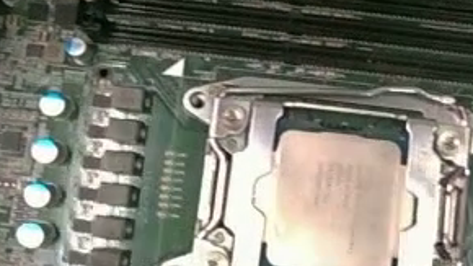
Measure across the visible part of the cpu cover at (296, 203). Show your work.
True size ≈ 8.2 cm
Edge pixels: (201, 197), (465, 216)
Size in the image = √((465 − 201)² + (216 − 197)²) = 265 px
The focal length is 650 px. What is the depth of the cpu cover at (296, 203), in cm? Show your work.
Depth = focal length × true size / size in the image = 650 × 8.2 / 265 = 20.1 cm
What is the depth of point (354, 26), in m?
0.213
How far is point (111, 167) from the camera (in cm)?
20.3
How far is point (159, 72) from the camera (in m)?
0.213
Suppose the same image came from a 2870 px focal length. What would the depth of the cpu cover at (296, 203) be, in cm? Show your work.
Depth = focal length × true size / size in the image = 2870 × 8.2 / 265 = 88.8 cm
